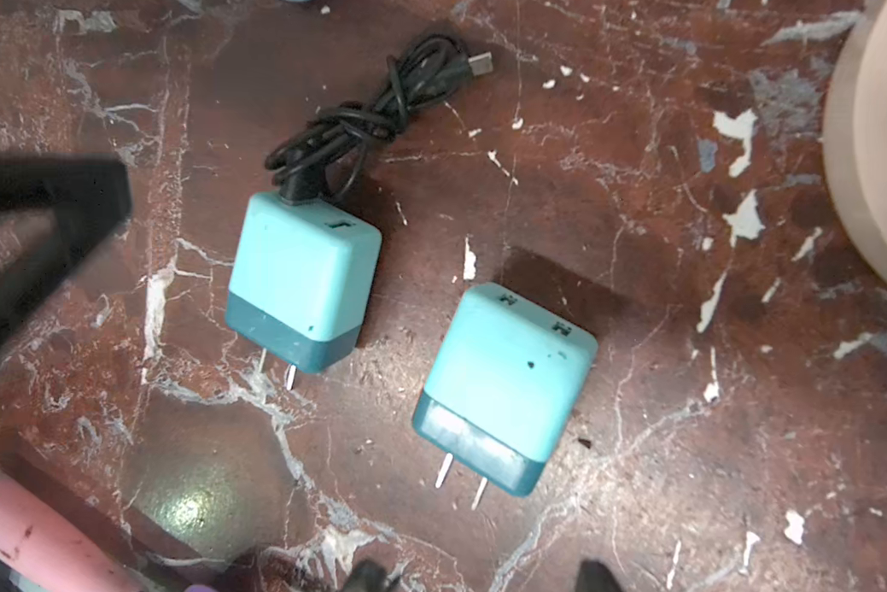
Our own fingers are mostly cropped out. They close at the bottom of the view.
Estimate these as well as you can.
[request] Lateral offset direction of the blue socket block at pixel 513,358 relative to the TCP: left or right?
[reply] Right for the blue socket block at pixel 513,358.
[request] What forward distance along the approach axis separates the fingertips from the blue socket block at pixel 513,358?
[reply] Close to 6.9 centimeters.
